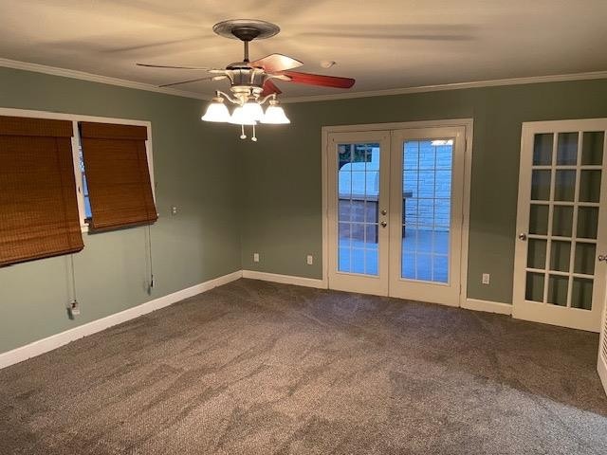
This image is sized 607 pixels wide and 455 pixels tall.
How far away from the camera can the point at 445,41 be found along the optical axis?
2.82 meters

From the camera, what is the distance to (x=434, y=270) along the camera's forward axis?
488 centimetres

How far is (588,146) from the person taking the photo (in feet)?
13.1

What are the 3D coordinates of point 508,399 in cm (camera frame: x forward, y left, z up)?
(298, -134, -113)

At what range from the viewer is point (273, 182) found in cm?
564

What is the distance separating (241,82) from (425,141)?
2.84m

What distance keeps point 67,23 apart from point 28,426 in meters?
2.34

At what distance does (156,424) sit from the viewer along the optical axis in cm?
274

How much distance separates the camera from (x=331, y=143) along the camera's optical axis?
5.20 m

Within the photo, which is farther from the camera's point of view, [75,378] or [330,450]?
[75,378]

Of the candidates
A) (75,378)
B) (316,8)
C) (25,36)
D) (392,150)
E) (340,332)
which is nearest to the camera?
(316,8)

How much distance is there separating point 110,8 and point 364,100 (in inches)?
127

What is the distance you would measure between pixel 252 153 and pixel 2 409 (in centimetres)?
374

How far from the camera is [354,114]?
505 centimetres

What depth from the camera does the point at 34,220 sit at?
357 cm

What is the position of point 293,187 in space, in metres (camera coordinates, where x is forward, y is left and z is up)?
(5.52, 0.12, 0.49)

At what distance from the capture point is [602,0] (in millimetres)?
2092

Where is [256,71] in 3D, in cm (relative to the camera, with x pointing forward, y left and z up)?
(235, 24, 80)

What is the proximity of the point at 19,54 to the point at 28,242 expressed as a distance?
54.4 inches

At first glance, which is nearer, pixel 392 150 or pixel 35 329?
pixel 35 329

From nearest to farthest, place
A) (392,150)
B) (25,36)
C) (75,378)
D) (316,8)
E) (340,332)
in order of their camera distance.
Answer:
(316,8)
(25,36)
(75,378)
(340,332)
(392,150)

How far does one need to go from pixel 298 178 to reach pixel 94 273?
2.49 metres
